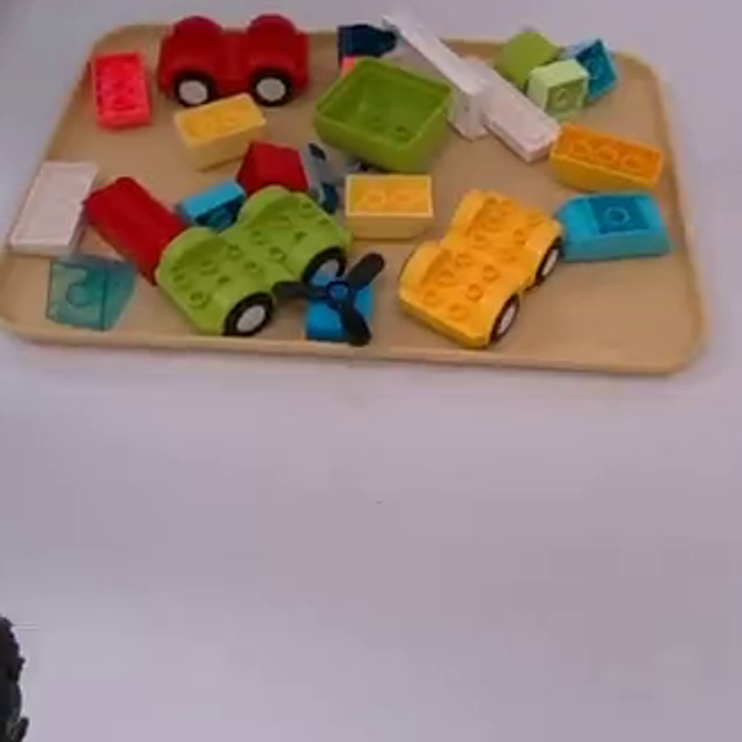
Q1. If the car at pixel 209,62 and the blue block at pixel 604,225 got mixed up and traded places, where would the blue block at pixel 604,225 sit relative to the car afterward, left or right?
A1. Left

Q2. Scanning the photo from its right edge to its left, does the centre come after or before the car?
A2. Before

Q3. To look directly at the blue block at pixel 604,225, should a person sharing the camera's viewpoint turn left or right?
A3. Right

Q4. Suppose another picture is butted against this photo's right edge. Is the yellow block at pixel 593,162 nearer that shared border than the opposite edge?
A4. Yes

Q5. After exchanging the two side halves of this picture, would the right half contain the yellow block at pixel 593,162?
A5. No

